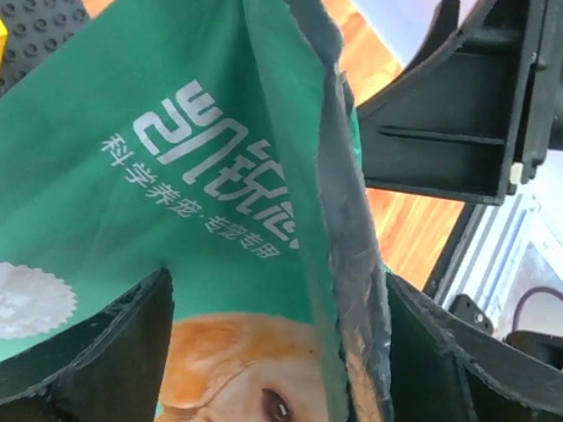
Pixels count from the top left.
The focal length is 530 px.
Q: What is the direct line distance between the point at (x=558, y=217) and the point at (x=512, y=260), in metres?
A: Looks like 0.124 m.
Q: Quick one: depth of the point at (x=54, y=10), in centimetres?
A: Approximately 40.6 cm.
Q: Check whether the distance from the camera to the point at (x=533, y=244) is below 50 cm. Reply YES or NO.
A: NO
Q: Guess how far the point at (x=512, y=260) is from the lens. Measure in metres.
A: Close to 0.690 m.
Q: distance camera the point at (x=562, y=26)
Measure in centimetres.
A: Approximately 20.5 cm.
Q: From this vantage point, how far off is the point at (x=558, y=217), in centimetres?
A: The camera is 75.1 cm from the point at (x=558, y=217).
